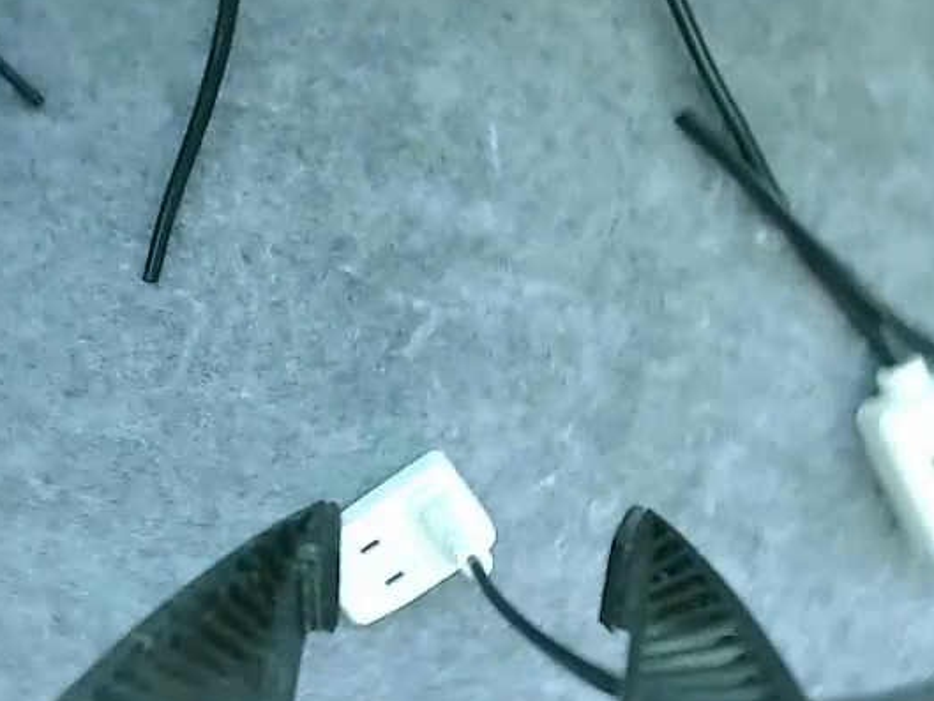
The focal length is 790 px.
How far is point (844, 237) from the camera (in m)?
0.214
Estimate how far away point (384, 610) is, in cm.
22.8
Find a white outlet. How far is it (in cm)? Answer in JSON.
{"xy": [405, 553], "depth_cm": 22.3}
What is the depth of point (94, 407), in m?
0.239
